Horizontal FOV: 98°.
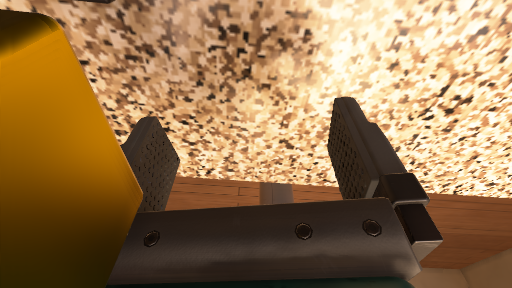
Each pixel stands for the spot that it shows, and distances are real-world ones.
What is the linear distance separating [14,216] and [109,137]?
0.056ft

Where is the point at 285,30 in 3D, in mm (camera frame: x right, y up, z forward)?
(18, 69, 135)

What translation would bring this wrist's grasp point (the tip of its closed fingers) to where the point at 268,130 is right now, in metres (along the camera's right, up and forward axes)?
(0.016, 0.005, 0.062)

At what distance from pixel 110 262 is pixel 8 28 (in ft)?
0.124

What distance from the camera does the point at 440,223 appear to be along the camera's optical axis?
2.338 m

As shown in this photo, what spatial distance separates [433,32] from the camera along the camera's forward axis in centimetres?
13.5

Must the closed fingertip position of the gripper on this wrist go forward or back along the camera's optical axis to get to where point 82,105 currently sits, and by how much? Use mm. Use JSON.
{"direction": "back", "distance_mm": 101}

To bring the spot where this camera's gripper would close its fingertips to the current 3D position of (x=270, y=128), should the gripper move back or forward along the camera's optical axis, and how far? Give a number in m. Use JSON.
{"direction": "forward", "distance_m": 0.060}

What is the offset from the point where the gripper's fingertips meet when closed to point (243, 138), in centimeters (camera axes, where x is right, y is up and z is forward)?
(-0.6, -0.2, 6.9)

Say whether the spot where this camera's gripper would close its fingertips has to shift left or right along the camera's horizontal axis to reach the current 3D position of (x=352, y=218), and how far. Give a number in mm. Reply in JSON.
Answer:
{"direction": "right", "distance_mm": 32}

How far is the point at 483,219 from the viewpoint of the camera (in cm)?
226.4

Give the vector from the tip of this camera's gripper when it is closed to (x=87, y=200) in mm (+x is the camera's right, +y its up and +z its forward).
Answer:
(-20, -15, -98)

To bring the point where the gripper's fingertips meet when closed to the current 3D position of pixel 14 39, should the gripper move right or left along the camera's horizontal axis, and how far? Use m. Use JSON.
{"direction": "left", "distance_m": 0.018}

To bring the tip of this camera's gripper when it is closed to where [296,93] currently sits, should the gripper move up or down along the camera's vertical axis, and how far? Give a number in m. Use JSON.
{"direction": "up", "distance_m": 0.031}

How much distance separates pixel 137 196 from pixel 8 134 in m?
0.031

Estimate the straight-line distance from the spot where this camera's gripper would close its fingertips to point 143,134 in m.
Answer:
0.055

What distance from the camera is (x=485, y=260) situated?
305.6cm

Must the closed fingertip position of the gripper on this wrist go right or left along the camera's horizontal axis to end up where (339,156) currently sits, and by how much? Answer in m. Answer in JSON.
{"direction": "right", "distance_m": 0.047}

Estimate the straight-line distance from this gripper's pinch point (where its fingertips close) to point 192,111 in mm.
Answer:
70

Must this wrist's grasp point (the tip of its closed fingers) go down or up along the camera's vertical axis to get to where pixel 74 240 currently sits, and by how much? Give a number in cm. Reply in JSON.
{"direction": "down", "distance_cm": 2.0}
